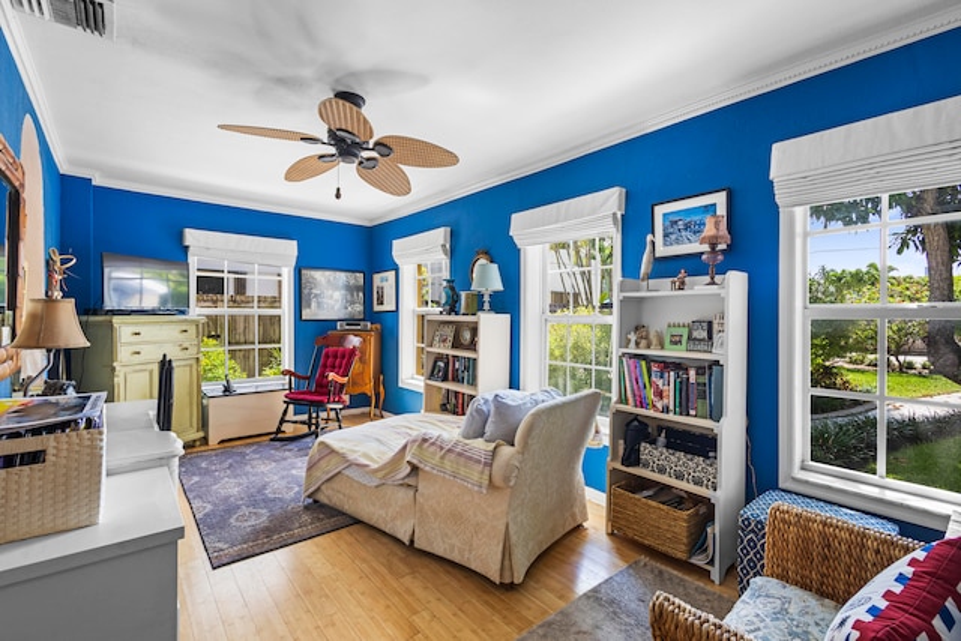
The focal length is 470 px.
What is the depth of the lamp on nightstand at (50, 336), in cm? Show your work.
Endpoints: (29, 302), (28, 390)
True size: about 32.8 cm
Size in pixels = sqrt((29 - 28)^2 + (390 - 302)^2) = 88 px
Distance from the camera = focal length * true size / size in pixels = 470 * 32.8 / 88 = 175.2 cm
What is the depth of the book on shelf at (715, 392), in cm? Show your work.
Endpoints: (715, 364), (715, 421)
True size: about 29.5 cm
Size in pixels = 421 - 364 = 57 px
Distance from the camera = focal length * true size / size in pixels = 470 * 29.5 / 57 = 243.2 cm
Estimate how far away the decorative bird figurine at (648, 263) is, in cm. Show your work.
Endpoints: (652, 234), (642, 284)
True size: about 30.8 cm
Size in pixels = sqrt((652 - 642)^2 + (284 - 234)^2) = 51 px
Distance from the camera = focal length * true size / size in pixels = 470 * 30.8 / 51 = 283.8 cm
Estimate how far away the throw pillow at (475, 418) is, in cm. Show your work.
Endpoints: (483, 394), (470, 439)
True size: about 25.0 cm
Size in pixels = sqrt((483 - 470)^2 + (439 - 394)^2) = 47 px
Distance from the camera = focal length * true size / size in pixels = 470 * 25.0 / 47 = 250.0 cm
